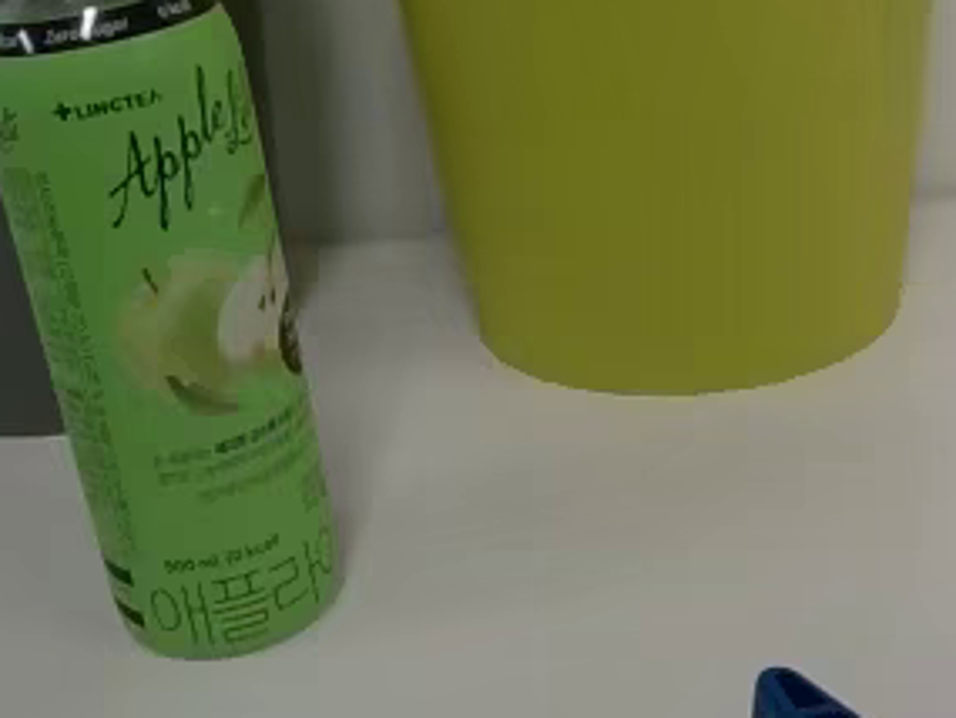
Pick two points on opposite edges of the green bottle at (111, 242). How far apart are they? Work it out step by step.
Actual span ≈ 6.0 cm
Edges: (22, 265), (269, 203)
Span in the image = sqrt((269 - 22)^2 + (265 - 203)^2) = 255 px
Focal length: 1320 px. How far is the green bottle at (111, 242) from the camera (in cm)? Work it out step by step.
Depth = focal length * actual span / span in the image = 1320 * 6.0 / 255 = 31.1 cm
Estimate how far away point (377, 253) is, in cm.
61.5
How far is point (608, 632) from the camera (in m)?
0.333
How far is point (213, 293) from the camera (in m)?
0.307
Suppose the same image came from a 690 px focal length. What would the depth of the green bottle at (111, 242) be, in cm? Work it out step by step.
Depth = focal length * actual span / span in the image = 690 * 6.0 / 255 = 16.2 cm
